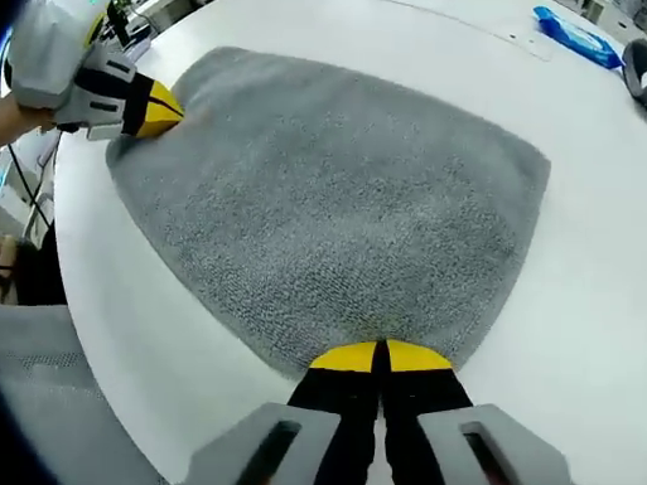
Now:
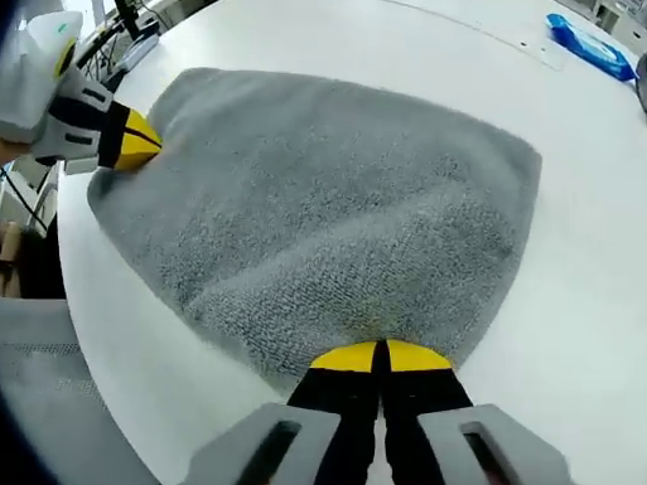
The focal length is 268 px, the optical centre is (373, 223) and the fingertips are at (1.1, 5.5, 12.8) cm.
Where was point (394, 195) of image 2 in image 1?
[397, 185]
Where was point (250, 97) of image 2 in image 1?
[273, 80]
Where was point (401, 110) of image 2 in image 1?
[416, 106]
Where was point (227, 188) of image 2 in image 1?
[240, 160]
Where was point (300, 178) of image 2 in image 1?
[311, 158]
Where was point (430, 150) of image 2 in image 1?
[439, 147]
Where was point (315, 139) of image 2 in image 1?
[330, 124]
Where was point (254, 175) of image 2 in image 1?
[267, 151]
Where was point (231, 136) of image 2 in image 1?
[251, 113]
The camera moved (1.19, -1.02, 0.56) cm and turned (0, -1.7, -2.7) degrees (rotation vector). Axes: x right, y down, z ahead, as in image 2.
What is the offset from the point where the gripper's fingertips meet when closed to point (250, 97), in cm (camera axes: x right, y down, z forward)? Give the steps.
Match in image 1: (273, 80)
Lens distortion: too large to triangulate
Depth ≈ 18.1 cm
Right of the camera ≈ -9.8 cm
Down from the camera ≈ -10.1 cm
Offset = (right, down, depth) - fingertips = (-9.8, -10.1, 18.1) - (1.1, 5.5, 12.8) = (-10.9, -15.6, 5.3) cm
Between the fingers? no
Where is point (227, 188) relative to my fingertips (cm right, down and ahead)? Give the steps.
Match in image 1: (240, 160)
Lens distortion: too large to triangulate
Depth ≈ 14.6 cm
Right of the camera ≈ -8.9 cm
Down from the camera ≈ -2.2 cm
Offset = (right, down, depth) - fingertips = (-8.9, -2.2, 14.6) - (1.1, 5.5, 12.8) = (-10.0, -7.7, 1.8) cm
Between the fingers? no
